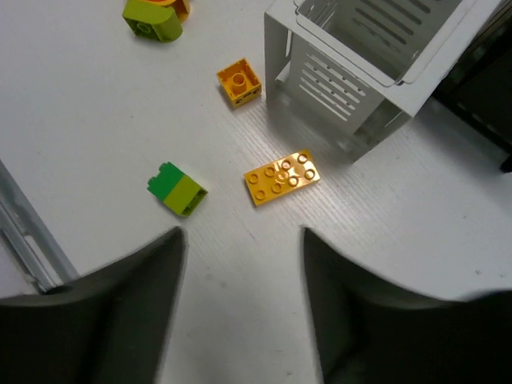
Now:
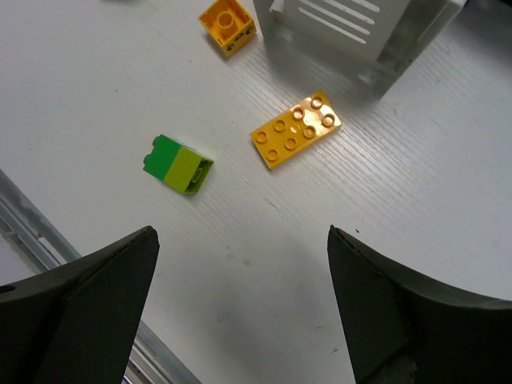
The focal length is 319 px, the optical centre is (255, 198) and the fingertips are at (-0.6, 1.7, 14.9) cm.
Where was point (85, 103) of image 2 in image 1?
[101, 122]
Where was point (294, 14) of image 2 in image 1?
[294, 87]
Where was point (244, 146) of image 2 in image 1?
[236, 183]
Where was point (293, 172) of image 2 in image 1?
[274, 212]
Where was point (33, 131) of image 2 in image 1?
[45, 137]
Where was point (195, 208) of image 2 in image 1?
[184, 229]
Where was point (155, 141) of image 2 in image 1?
[162, 167]
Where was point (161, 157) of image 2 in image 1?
[164, 181]
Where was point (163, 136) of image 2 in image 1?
[170, 164]
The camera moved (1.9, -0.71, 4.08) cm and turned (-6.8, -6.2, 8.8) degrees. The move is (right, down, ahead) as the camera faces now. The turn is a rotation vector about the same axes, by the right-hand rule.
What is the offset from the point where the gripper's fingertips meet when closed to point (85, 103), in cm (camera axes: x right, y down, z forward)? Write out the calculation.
Same point in image 1: (101, 122)
Lens distortion: small
Corrected for the turn = (101, 122) rotated by (6.8, 6.2, -8.8) degrees = (125, 107)
Disparity in x = 125 - 85 = 40 px
Pixels from centre = 125 - 255 = -130 px
Depth = (focal length * move right - pixels from centre * move ahead) / disparity = (319 * 1.9 - (-130) * 4.08) / 40 = (606.1 - (-530.4)) / 40 = 1136.5 / 40 = 28.4 cm
Right of the camera ~ -15.3 cm
Down from the camera ~ -8.6 cm
From the fingertips = (right, down, depth) - fingertips = (-15.3, -8.6, 28.4) - (-0.6, 1.7, 14.9) = (-14.7, -10.3, 13.5) cm
Between the fingers? no
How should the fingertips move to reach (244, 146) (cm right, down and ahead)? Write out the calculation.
Same point in image 1: (236, 183)
Lens distortion: small
Corrected for the turn = (236, 183) rotated by (6.8, 6.2, -8.8) degrees = (265, 145)
Disparity in x = 265 - 244 = 21 px
Pixels from centre = 265 - 255 = 10 px
Depth = (focal length * move right - pixels from centre * move ahead) / disparity = (319 * 1.9 - 10 * 4.08) / 21 = (606.1 - 40.8) / 21 = 565.3 / 21 = 26.9 cm
Right of the camera = (x - centre x) * depth / focal length = (244 - 255) * 26.9 / 319 = -0.9 cm
Down from the camera = (y - centre y) * depth / focal length = (146 - 198) * 26.9 / 319 = -4.4 cm
From the fingertips = (right, down, depth) - fingertips = (-0.9, -4.4, 26.9) - (-0.6, 1.7, 14.9) = (-0.3, -6.1, 12.0) cm
Between the fingers? no
